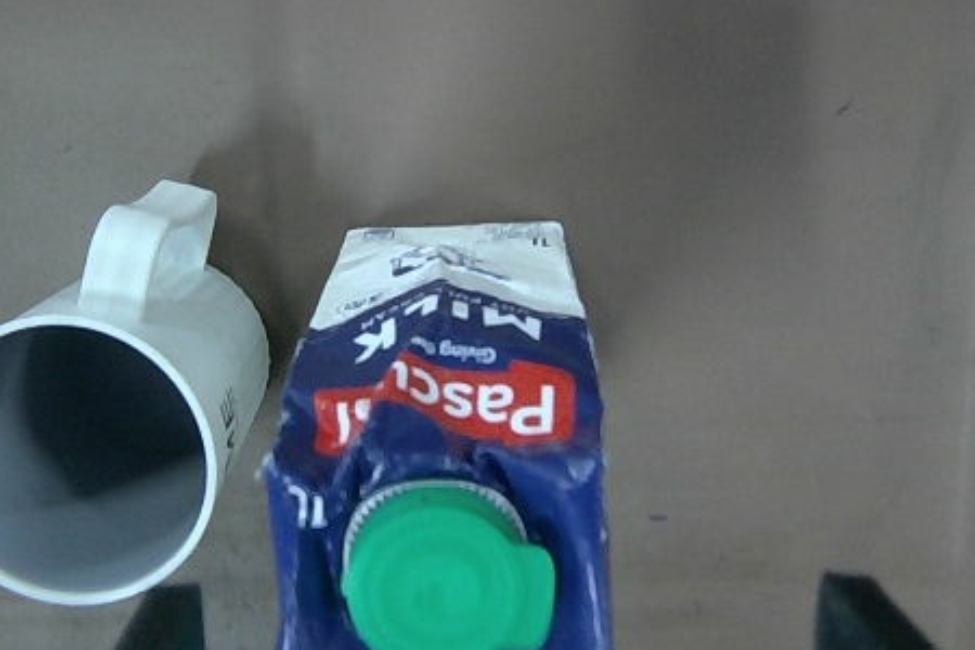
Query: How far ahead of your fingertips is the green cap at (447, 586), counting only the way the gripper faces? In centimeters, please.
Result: 0.8 cm.
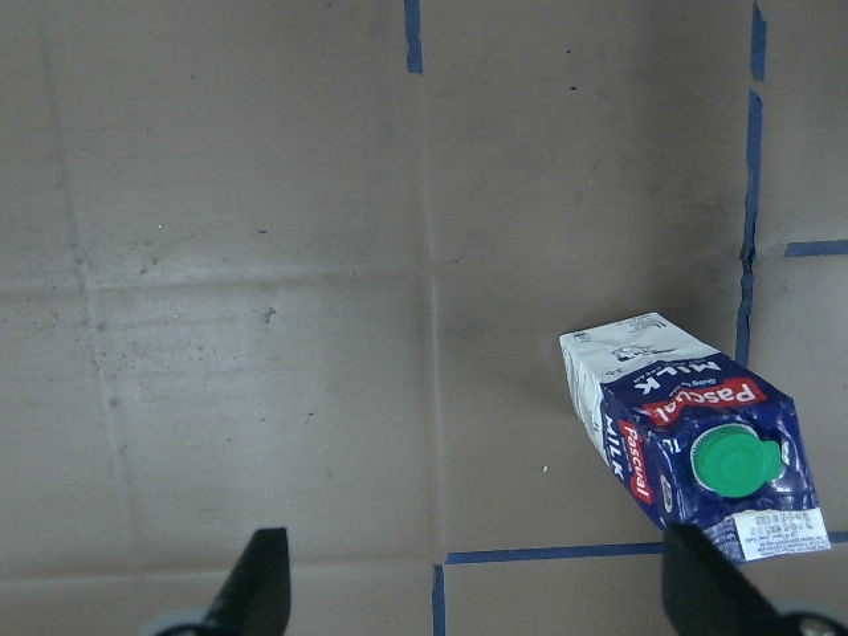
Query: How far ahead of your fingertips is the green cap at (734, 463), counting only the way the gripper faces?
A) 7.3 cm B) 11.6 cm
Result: B
